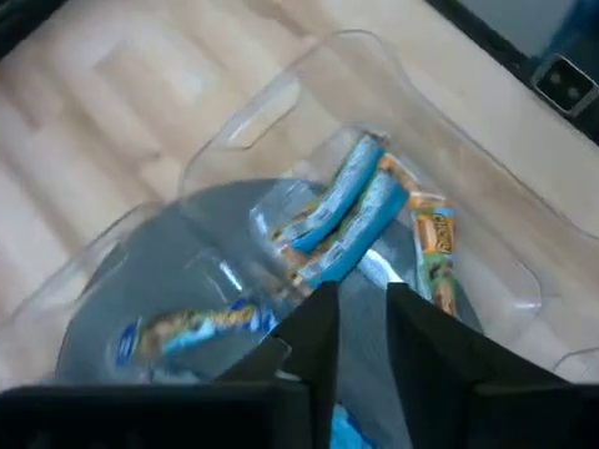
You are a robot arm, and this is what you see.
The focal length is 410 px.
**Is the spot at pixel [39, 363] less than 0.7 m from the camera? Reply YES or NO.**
YES.

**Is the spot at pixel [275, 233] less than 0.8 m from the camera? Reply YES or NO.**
YES.

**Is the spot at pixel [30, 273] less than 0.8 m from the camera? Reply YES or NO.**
YES.

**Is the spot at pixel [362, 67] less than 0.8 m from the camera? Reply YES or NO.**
YES.

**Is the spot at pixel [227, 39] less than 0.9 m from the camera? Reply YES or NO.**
YES.

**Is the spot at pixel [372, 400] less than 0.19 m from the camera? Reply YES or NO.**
NO.

